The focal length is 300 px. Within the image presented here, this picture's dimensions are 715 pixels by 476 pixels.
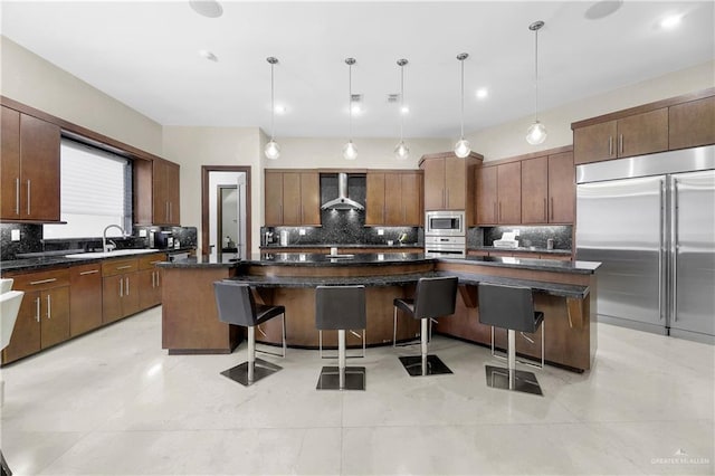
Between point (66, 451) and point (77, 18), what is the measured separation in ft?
12.0

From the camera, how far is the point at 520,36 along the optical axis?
3.12 meters

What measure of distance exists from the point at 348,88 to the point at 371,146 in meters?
2.31

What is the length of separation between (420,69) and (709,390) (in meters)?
4.14

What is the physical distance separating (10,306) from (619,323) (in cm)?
583

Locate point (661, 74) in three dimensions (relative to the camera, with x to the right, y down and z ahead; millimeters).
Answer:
(3932, -2114, 3887)

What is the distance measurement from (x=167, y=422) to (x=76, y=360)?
5.83 ft

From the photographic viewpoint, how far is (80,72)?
383 centimetres

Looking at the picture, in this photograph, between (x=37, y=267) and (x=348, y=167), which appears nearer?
(x=37, y=267)

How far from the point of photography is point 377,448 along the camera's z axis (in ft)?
5.84

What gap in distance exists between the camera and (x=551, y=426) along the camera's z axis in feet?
6.48

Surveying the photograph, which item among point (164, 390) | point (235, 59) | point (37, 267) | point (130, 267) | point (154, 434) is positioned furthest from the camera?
point (130, 267)

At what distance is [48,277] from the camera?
10.2ft

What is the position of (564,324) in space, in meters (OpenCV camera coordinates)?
(1.90, 0.79, 2.76)

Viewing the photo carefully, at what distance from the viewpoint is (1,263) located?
295 centimetres

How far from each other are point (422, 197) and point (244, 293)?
468 centimetres

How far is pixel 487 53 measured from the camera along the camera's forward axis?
3.41m

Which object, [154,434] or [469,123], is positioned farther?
[469,123]

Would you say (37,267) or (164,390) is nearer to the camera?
(164,390)

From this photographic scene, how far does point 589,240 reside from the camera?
4199mm

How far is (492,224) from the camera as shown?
5.57 metres

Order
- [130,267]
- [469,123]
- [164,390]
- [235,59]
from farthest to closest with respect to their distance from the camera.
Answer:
[469,123] → [130,267] → [235,59] → [164,390]

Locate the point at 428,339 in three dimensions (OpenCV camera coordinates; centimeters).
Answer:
(81, 115, 344)
